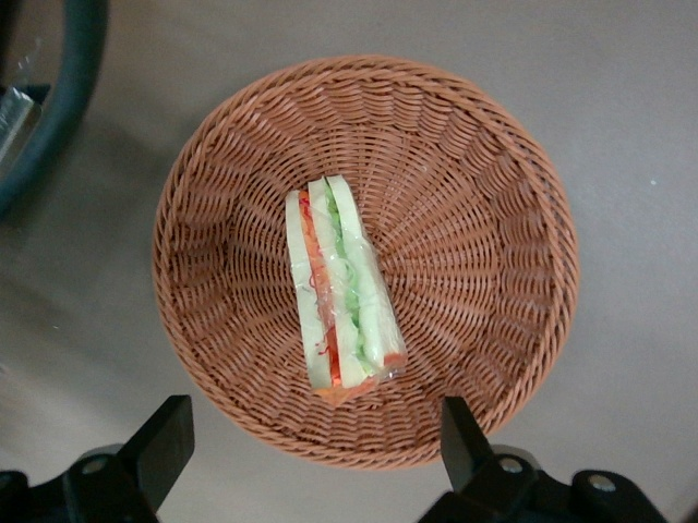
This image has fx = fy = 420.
The camera sees pixel (96,58) at a depth of 33 cm.
The 3D distance between pixel (639,138) and pixel (188,163) comes to 32 cm.
The distance of pixel (225,312) from pixel (460,402) is about 25 cm.
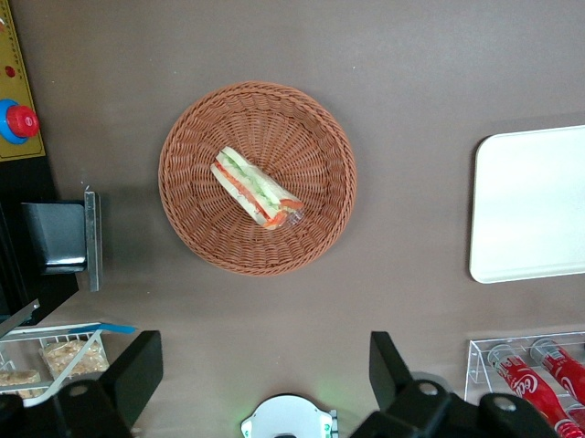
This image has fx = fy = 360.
The camera sees pixel (327,70) at a depth of 53 cm.
The 3D distance between pixel (198,423) and pixel (18,106) comes to 66 cm.
The distance of pixel (327,70) from pixel (366,362) is about 54 cm.
